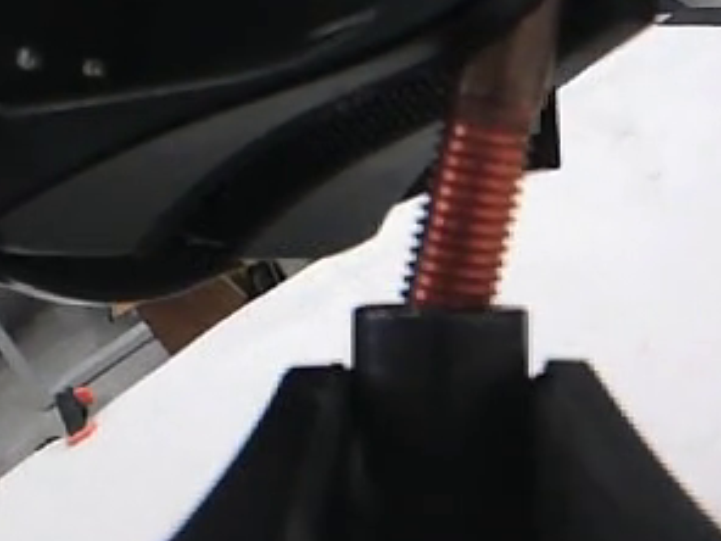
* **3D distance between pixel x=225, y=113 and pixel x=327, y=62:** 1.6 cm
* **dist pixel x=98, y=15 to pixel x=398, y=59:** 4.2 cm
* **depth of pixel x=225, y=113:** 13.3 cm
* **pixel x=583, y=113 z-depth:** 74.2 cm
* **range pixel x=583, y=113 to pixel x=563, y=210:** 13.1 cm
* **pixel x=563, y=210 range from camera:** 63.5 cm
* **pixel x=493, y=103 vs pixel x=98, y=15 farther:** pixel x=98, y=15
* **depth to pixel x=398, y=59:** 12.1 cm
